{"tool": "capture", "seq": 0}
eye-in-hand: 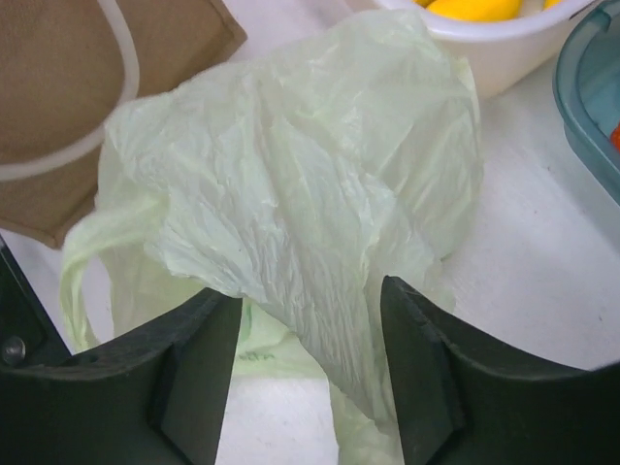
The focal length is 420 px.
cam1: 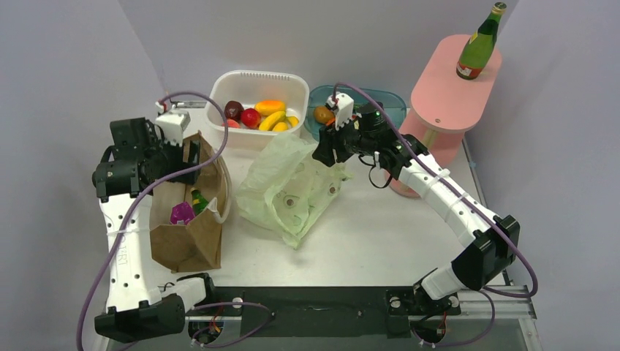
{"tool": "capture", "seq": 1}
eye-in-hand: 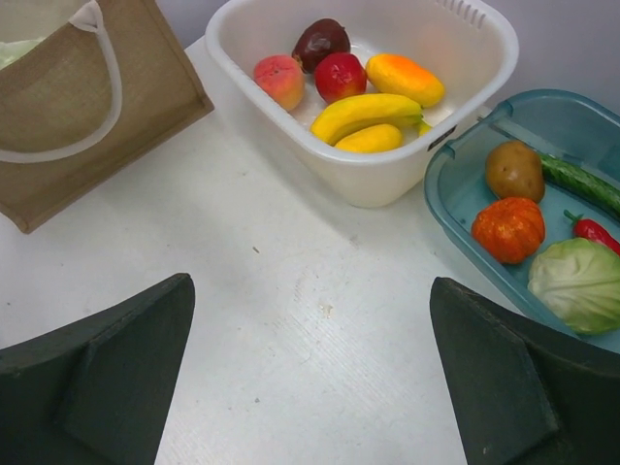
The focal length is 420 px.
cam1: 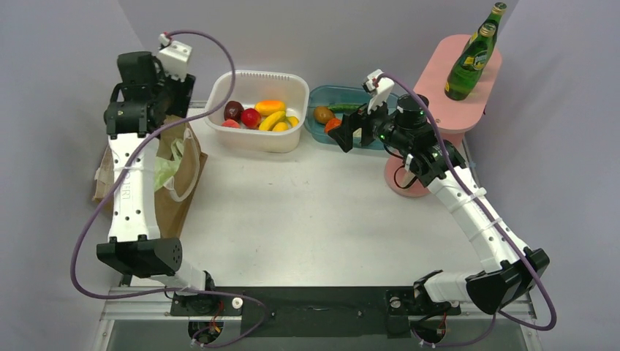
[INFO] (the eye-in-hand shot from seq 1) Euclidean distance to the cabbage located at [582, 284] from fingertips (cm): 36.7
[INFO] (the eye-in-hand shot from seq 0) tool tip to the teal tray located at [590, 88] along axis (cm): 26.8
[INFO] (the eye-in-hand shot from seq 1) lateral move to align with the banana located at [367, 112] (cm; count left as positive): -6.7
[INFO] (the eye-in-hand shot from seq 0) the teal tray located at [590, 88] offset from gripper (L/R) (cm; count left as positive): -25.6
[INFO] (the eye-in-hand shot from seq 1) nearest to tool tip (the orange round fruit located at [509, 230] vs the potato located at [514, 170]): orange round fruit
